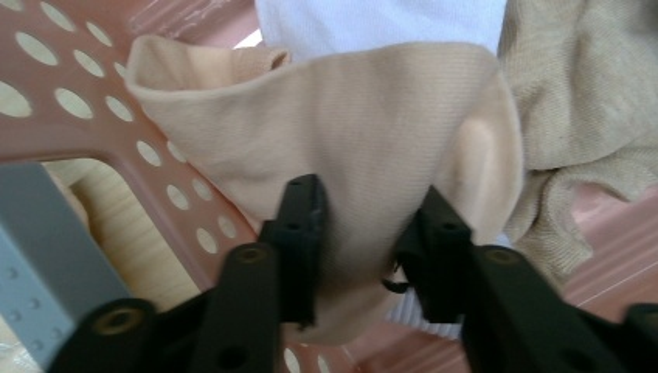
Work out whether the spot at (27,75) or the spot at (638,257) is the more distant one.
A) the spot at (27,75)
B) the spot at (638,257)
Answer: B)
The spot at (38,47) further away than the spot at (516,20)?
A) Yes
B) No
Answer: B)
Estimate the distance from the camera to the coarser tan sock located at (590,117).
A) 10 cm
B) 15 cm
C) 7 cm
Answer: A)
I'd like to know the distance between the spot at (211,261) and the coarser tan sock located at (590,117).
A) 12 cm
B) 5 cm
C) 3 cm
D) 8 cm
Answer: A)
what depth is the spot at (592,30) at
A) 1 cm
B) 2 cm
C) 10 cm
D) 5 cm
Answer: C)
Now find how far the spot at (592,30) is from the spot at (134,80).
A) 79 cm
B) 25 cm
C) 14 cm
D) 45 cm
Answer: C)
